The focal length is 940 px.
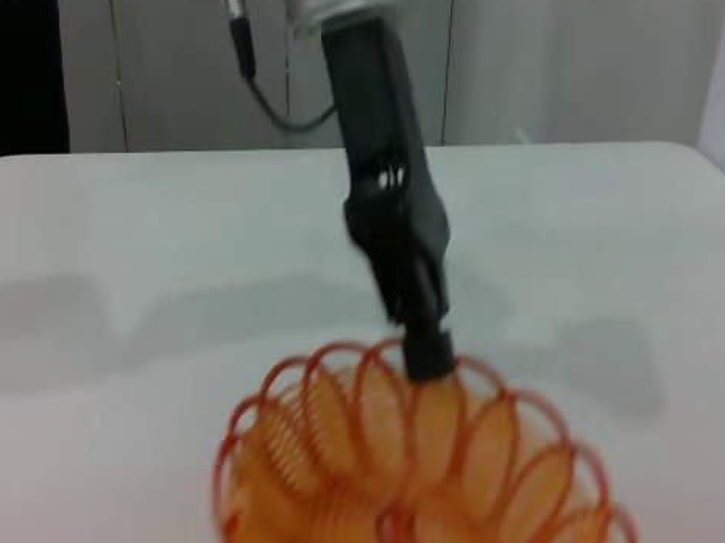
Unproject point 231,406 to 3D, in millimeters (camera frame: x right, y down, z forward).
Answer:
(-68, 70, 495)

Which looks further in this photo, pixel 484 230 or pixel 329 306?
pixel 484 230

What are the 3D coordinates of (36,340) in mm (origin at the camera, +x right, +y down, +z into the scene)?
(-181, 38, 535)

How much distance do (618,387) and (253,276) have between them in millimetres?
237

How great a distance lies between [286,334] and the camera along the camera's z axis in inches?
21.85

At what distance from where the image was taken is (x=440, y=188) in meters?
0.750

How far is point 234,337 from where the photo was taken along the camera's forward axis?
1.805ft

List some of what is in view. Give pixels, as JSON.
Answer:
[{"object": "basket", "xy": [418, 506]}]

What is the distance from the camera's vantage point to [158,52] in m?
1.646

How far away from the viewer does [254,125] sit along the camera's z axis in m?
1.746

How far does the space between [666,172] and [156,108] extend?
1113 mm

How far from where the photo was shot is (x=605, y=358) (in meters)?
0.556

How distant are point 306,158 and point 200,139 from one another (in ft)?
3.294

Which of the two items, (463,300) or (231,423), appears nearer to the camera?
(231,423)

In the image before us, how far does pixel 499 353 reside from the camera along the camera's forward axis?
55.3 cm

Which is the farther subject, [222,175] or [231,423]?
[222,175]

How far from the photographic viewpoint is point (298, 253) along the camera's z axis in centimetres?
64.3

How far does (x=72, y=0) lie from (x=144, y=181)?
0.992 m
